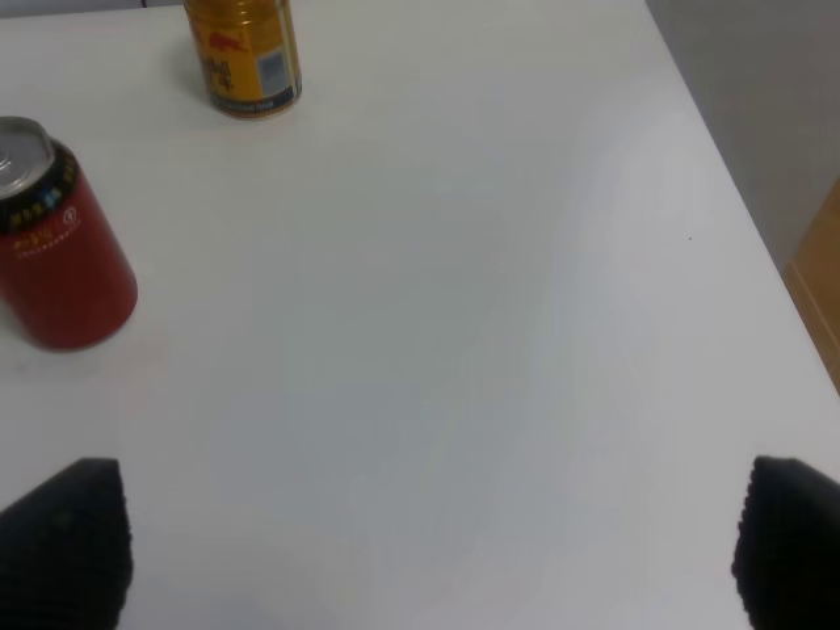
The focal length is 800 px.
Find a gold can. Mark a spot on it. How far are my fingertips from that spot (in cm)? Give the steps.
Where the fingertips would meet: pixel (439, 514), depth ≈ 12.0 cm
Gold can: pixel (243, 53), depth ≈ 50.0 cm
Forward = object depth − fingertip depth = 50.0 − 12.0 = 38.0 cm
Right of the fingertips ≈ -11.4 cm
Down from the fingertips ≈ -19.3 cm
Straight-line distance = √(forward² + right² + down²) = √(38.0² + (-11.4)² + (-19.3)²) = 44.1 cm
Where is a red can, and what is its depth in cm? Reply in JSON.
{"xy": [53, 243], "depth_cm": 37.2}
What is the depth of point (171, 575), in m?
0.36
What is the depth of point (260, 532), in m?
0.37
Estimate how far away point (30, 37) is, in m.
0.59
